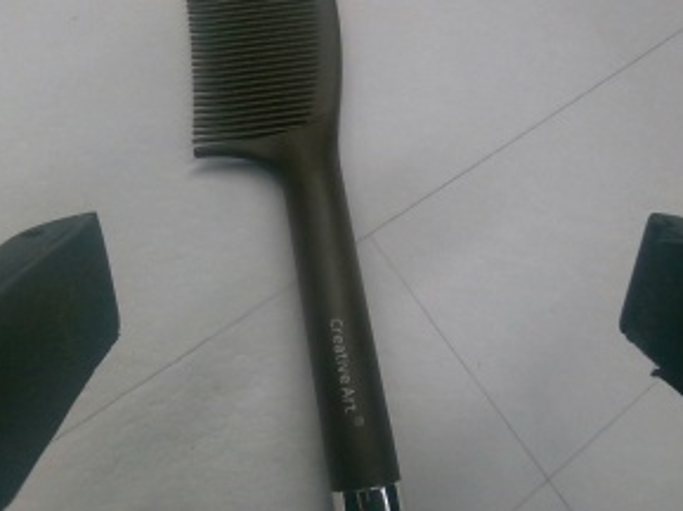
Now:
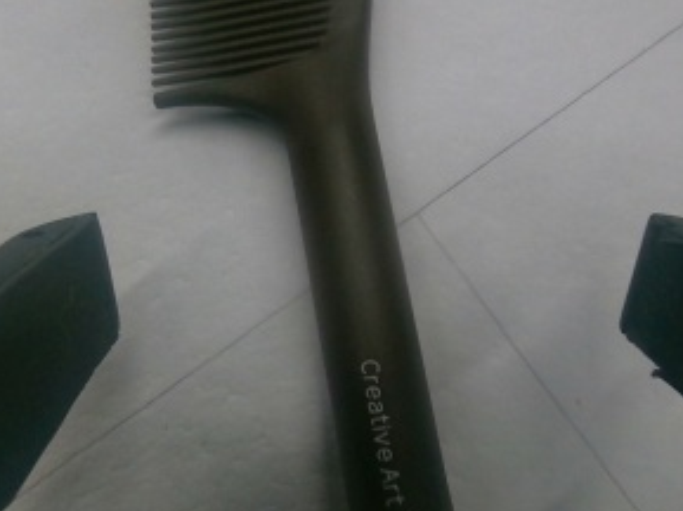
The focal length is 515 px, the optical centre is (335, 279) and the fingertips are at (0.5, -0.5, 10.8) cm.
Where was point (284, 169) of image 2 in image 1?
[281, 201]
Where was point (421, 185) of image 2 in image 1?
[375, 215]
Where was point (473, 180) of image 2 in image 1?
[421, 206]
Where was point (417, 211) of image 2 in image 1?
[370, 232]
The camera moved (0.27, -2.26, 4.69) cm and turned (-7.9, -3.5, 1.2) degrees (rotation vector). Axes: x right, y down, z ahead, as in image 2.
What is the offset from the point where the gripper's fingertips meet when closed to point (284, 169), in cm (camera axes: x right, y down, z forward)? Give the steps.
In image 1: (281, 201)
Lens distortion: small
Without the rotation = (281, 201) rotated by (7.9, 3.5, -1.2) degrees = (309, 128)
Shift in y = 128 - 169 = -41 px
Pixels from centre = 128 - 279 = -151 px
Depth = (focal length * move down - pixels from centre * move ahead) / shift = (515 * (-2.26) - (-151) * 4.69) / (-41) = (-1163.9 - (-708.19)) / (-41) = -455.71 / (-41) = 11.1 cm
Right of the camera = (x - centre x) * depth / focal length = (284 - 335) * 11.1 / 515 = -1.1 cm
Down from the camera = (y - centre y) * depth / focal length = (169 - 279) * 11.1 / 515 = -2.4 cm
Offset = (right, down, depth) - fingertips = (-1.1, -2.4, 11.1) - (0.5, -0.5, 10.8) = (-1.6, -1.9, 0.3) cm
If I closed now, would that point be between the fingertips? maybe
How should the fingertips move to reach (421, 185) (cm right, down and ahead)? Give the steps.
In image 1: (375, 215)
Lens distortion: small
Without the rotation = (375, 215) rotated by (7.9, 3.5, -1.2) degrees = (406, 139)
Shift in y = 139 - 185 = -46 px
Pixels from centre = 139 - 279 = -140 px
Depth = (focal length * move down - pixels from centre * move ahead) / shift = (515 * (-2.26) - (-140) * 4.69) / (-46) = (-1163.9 - (-656.6)) / (-46) = -507.3 / (-46) = 11.0 cm
Right of the camera = (x - centre x) * depth / focal length = (421 - 335) * 11.0 / 515 = 1.8 cm
Down from the camera = (y - centre y) * depth / focal length = (185 - 279) * 11.0 / 515 = -2.0 cm
Offset = (right, down, depth) - fingertips = (1.8, -2.0, 11.0) - (0.5, -0.5, 10.8) = (1.3, -1.5, 0.2) cm
If I closed now, would that point be between the fingertips? maybe
